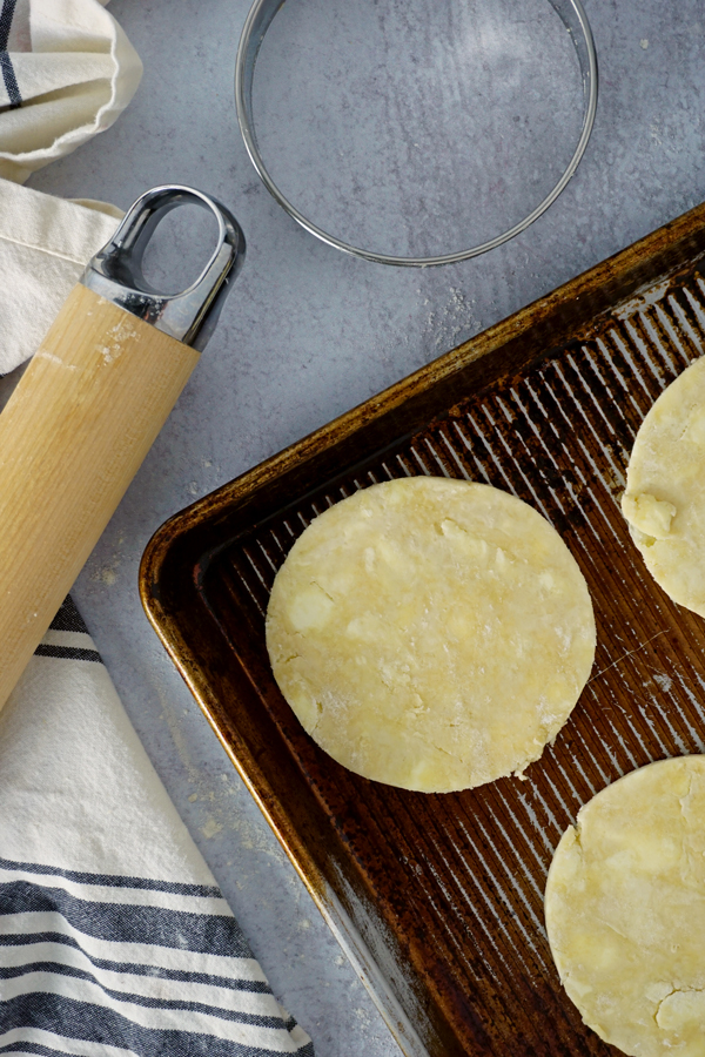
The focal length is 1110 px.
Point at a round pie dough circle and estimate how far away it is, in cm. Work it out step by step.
Location: (431, 632)
Edge pixels: (269, 601), (591, 665)
Apparent size = √((591 - 269)² + (665 - 601)²) = 328 px
Real size ≈ 12.4 cm
Depth = focal length × real size / apparent size = 1110 × 12.4 / 328 = 42.0 cm
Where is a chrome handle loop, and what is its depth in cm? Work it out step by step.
Location: (136, 289)
Edge pixels: (118, 228), (220, 309)
Apparent size = √((220 - 118)² + (309 - 228)²) = 130 px
Real size ≈ 4.3 cm
Depth = focal length × real size / apparent size = 1110 × 4.3 / 130 = 36.7 cm
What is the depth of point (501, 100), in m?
0.413
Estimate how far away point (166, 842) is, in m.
0.428
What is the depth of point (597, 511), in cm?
43.2
